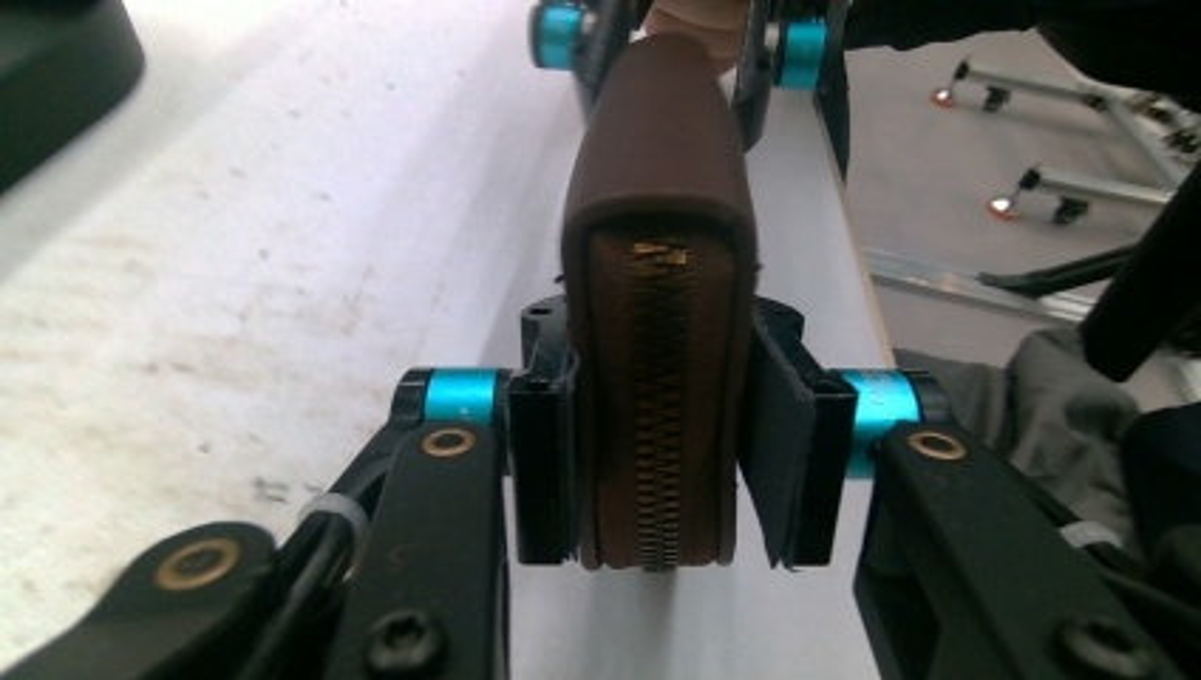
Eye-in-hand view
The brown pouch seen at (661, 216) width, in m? Approx. 0.024 m.
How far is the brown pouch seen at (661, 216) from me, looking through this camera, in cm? Approx. 7.6 cm.
